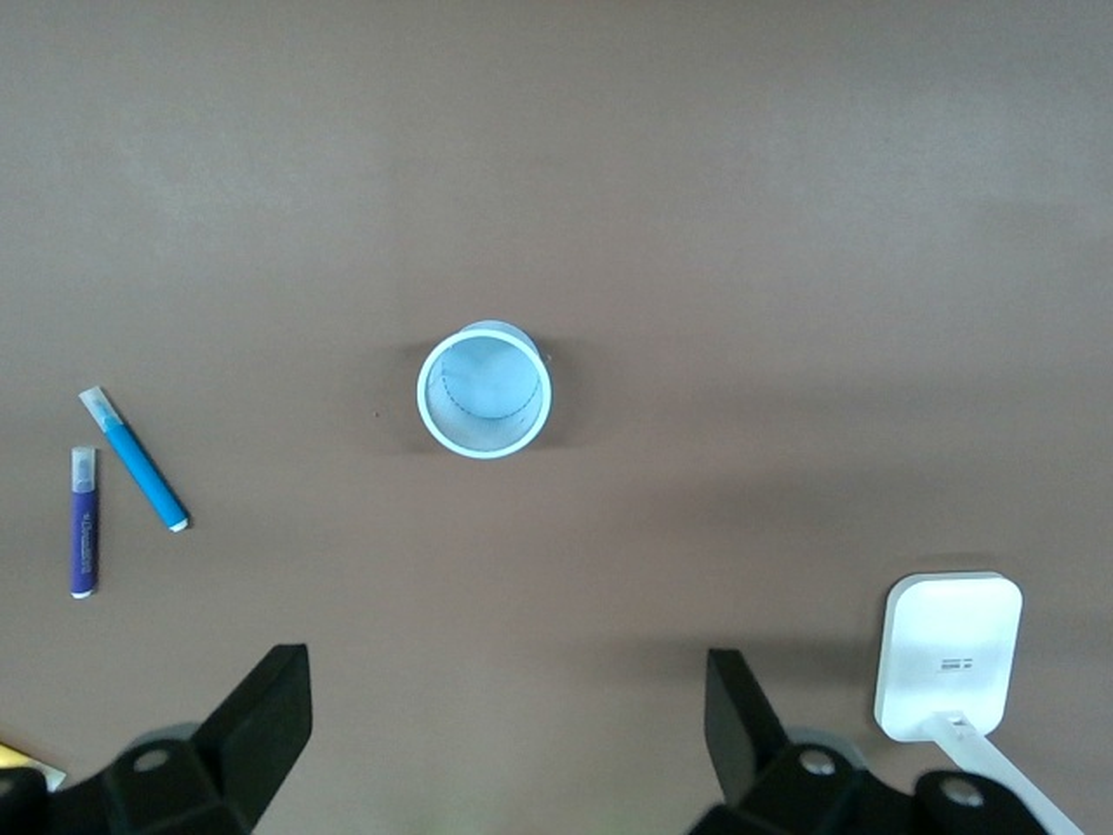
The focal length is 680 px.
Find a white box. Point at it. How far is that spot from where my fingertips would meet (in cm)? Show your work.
Where the fingertips would meet: pixel (516, 665), depth ≈ 16.4 cm
White box: pixel (946, 656), depth ≈ 61.3 cm
Forward = object depth - fingertip depth = 61.3 - 16.4 = 44.9 cm
Right of the fingertips ≈ 36.5 cm
Down from the fingertips ≈ 15.7 cm
Straight-line distance = √(forward² + right² + down²) = √(44.9² + 36.5² + 15.7²) = 60.0 cm
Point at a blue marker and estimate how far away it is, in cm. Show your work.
Location: (134, 460)
Opposite edges: (89, 389), (183, 529)
Size in pixels = √((183 - 89)² + (529 - 389)²) = 169 px
Physical size ≈ 13.5 cm
Depth = focal length × physical size / size in pixels = 680 × 13.5 / 169 = 54.3 cm
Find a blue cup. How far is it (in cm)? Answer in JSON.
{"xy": [487, 390], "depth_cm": 55.2}
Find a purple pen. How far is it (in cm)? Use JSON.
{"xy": [82, 524], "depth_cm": 55.3}
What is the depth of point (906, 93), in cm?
51.6
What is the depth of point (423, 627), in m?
0.600
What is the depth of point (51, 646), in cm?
58.8
